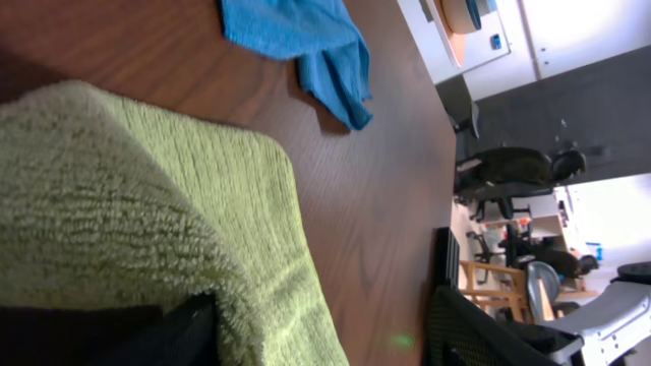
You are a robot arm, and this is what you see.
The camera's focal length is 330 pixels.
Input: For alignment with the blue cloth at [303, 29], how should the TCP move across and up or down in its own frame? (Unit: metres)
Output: left: 0.023 m, then up: 0.065 m
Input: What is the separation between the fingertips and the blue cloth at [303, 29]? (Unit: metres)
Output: about 0.292 m
